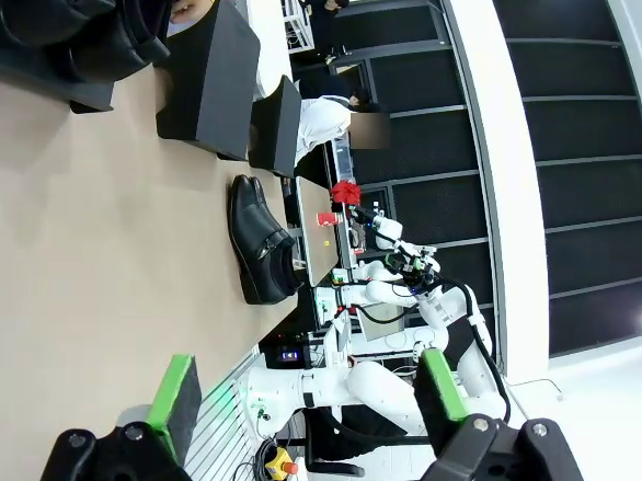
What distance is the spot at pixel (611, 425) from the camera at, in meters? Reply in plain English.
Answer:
Looking through the camera, the spot at pixel (611, 425) is about 3.04 metres away.
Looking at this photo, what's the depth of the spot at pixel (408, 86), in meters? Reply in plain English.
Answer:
The camera is separated from the spot at pixel (408, 86) by 4.96 metres.
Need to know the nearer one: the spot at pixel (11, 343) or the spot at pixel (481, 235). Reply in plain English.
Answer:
Of the spot at pixel (481, 235) and the spot at pixel (11, 343), the one nearer the lens is the spot at pixel (11, 343).
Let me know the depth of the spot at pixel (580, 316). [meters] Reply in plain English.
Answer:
Measured from the camera, the spot at pixel (580, 316) is 4.32 metres away.
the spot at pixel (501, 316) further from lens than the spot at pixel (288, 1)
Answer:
Yes
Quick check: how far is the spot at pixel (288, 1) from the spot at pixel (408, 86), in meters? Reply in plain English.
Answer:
Taking depth into account, the spot at pixel (288, 1) and the spot at pixel (408, 86) are 2.07 metres apart.
